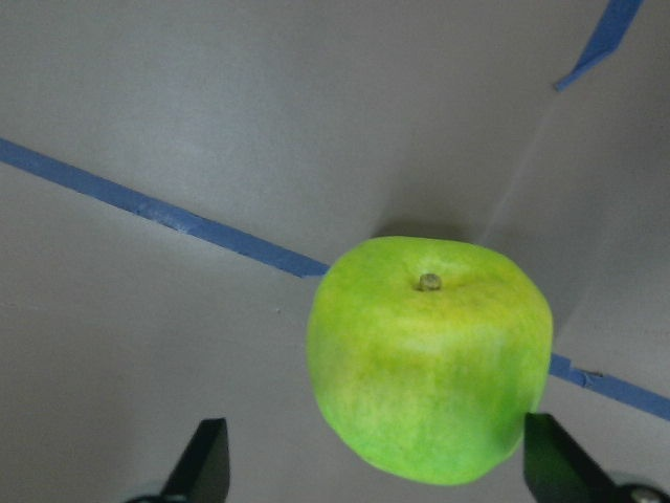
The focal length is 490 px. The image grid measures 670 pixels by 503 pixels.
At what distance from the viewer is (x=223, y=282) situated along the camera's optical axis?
8.31 inches

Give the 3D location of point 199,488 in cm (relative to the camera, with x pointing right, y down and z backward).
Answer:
(-3.3, 5.7, -11.6)

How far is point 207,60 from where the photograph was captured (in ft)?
0.590

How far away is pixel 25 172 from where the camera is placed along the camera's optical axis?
0.204 metres

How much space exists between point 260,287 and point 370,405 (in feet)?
0.288

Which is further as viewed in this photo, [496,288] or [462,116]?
[462,116]

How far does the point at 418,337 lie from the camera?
0.445 ft

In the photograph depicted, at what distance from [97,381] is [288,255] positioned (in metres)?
0.120

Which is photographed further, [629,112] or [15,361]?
[15,361]

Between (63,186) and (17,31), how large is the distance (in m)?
0.060

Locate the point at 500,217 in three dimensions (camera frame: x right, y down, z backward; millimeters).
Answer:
(63, -13, -188)

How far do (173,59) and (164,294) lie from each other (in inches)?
3.89

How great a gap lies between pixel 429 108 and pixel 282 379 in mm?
135

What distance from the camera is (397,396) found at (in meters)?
0.135

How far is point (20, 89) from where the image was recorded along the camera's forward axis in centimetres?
19.1

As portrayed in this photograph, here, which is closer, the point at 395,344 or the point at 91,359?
the point at 395,344

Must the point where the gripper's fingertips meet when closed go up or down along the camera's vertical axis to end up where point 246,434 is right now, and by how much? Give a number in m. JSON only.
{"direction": "down", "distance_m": 0.032}

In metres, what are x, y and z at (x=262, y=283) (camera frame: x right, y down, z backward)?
(-0.032, 0.014, -0.209)

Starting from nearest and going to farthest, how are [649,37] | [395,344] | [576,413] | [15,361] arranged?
[395,344] < [649,37] < [576,413] < [15,361]

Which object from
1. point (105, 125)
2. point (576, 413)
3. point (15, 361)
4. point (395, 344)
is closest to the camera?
point (395, 344)

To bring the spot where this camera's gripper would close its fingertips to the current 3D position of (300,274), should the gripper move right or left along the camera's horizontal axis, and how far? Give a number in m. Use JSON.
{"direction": "left", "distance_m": 0.027}

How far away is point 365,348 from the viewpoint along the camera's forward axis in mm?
139

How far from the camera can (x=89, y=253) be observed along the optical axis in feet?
0.701

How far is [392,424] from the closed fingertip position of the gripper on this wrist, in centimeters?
2.5

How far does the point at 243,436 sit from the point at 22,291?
0.407 ft

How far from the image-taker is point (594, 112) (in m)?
0.171

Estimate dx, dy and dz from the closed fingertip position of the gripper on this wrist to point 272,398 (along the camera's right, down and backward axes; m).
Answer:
(-0.042, 0.012, -0.070)
